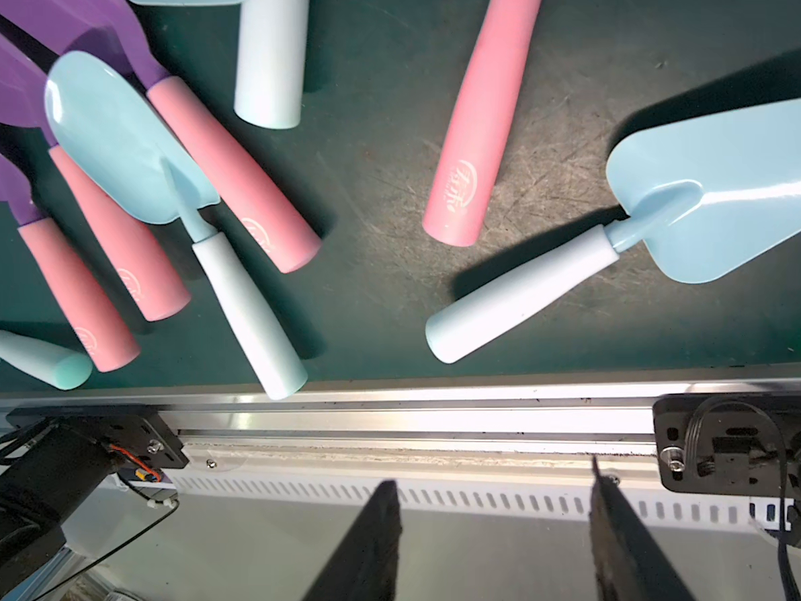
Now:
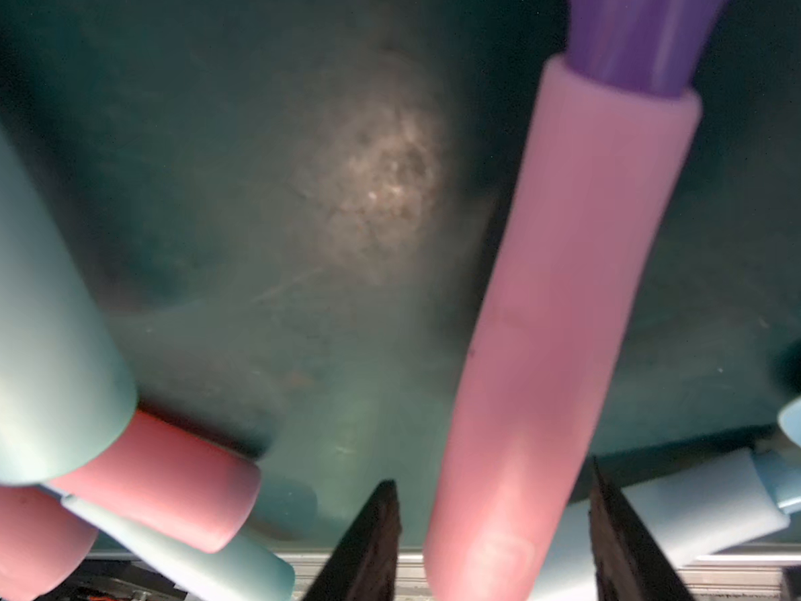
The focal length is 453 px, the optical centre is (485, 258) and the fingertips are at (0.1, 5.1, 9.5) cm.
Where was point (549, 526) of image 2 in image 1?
[486, 186]
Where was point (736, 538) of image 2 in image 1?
[588, 268]
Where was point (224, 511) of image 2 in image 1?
[301, 244]
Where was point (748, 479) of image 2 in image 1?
[597, 231]
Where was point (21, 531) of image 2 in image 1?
[156, 265]
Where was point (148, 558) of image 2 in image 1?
[223, 297]
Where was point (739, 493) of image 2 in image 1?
[592, 241]
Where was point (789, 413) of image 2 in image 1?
[609, 163]
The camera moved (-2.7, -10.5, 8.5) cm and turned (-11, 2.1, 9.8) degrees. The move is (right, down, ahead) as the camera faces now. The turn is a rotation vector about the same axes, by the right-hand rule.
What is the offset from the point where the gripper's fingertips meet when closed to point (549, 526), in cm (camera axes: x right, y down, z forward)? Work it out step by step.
In image 1: (486, 186)
Lens distortion: small
Corrected for the turn = (486, 186) rotated by (11, -2.1, -9.8) degrees = (448, 96)
Parallax in y = 96 - 526 = -430 px
Pixels from centre = 96 - 258 = -162 px
Depth = (focal length · move down - pixels from centre · move ahead) / parallax = (453 · (-10.5) - (-162) · 8.5) / (-430) = (-4756.5 - (-1377)) / (-430) = -3379.5 / (-430) = 7.9 cm
Right of the camera ≈ 1.1 cm
Down from the camera ≈ 4.3 cm
From the fingertips = (right, down, depth) - fingertips = (1.1, 4.3, 7.9) - (0.1, 5.1, 9.5) = (1.0, -0.8, -1.6) cm
Between the fingers? maybe
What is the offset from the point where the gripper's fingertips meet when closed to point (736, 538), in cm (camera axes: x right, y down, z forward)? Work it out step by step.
In image 1: (588, 268)
Lens distortion: small
Corrected for the turn = (588, 268) rotated by (11, -2.1, -9.8) degrees = (565, 164)
Parallax in y = 164 - 538 = -374 px
Pixels from centre = 164 - 258 = -94 px
Depth = (focal length · move down - pixels from centre · move ahead) / parallax = (453 · (-10.5) - (-94) · 8.5) / (-374) = (-4756.5 - (-799)) / (-374) = -3957.5 / (-374) = 10.6 cm
Right of the camera ≈ 5.9 cm
Down from the camera ≈ 6.1 cm
From the fingertips = (right, down, depth) - fingertips = (5.9, 6.1, 10.6) - (0.1, 5.1, 9.5) = (5.8, 1.0, 1.1) cm
Between the fingers? no
